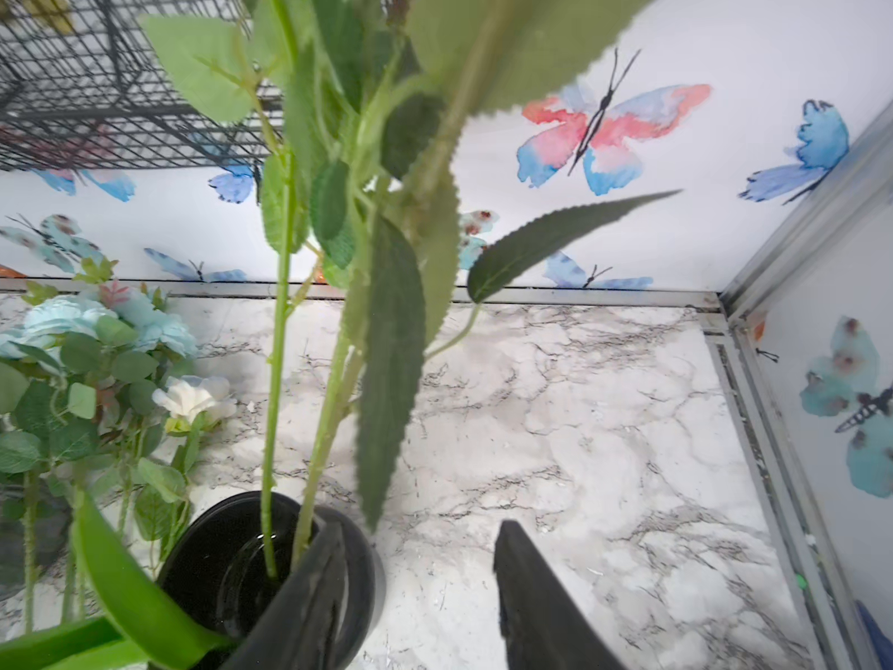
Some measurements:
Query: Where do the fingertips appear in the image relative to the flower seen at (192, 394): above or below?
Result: below
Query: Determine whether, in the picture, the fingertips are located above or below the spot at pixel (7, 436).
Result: below
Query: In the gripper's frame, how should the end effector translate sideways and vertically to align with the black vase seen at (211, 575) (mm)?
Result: 113 millimetres to the left, 121 millimetres down
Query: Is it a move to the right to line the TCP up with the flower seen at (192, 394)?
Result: no
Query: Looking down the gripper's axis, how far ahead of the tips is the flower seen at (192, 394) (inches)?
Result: around 10.1 inches
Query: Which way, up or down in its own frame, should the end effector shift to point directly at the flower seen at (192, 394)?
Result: down
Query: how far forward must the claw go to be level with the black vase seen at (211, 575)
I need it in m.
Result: around 0.068 metres
